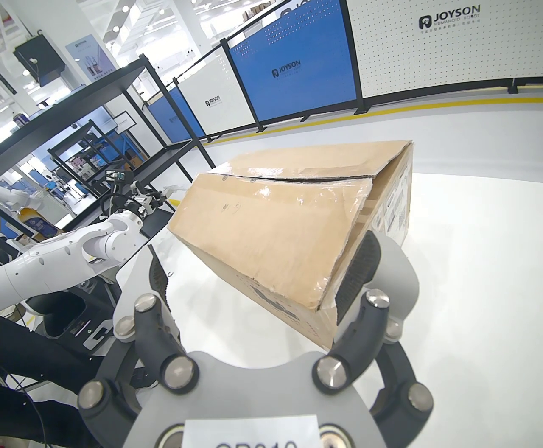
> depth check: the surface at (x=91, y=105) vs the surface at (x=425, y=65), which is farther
The surface at (x=425, y=65)
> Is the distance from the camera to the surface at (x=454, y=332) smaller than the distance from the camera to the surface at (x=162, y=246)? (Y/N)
Y
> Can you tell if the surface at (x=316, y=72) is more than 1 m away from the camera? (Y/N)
Y
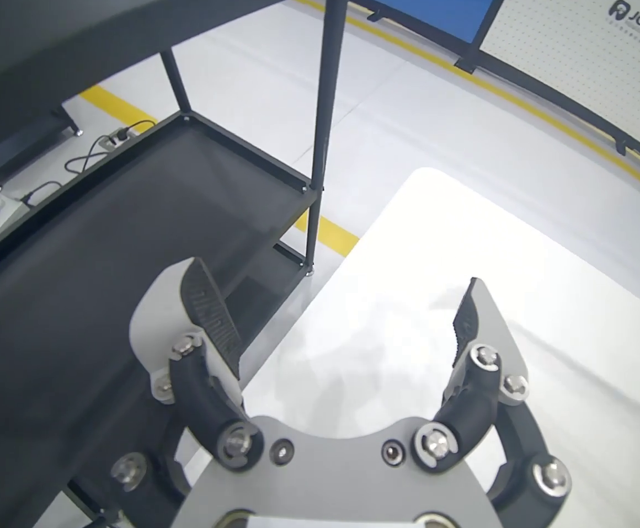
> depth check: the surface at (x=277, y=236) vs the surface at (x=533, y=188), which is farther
The surface at (x=533, y=188)
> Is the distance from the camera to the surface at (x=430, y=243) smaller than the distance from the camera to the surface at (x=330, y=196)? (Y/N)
Y
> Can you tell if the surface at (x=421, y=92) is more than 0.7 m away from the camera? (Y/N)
Y
